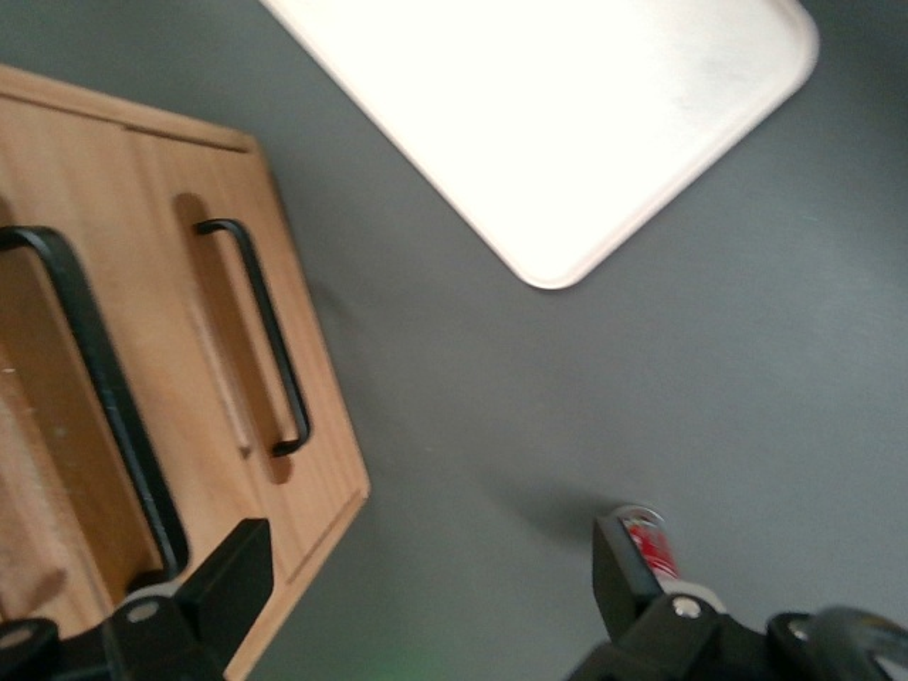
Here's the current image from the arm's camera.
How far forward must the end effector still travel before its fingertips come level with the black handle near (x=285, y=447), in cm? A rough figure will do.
Looks like 23 cm.

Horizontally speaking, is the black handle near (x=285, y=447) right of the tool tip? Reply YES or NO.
NO.

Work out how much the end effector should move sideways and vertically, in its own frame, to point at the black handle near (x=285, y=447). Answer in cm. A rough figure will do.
It's 11 cm to the left and 5 cm down.

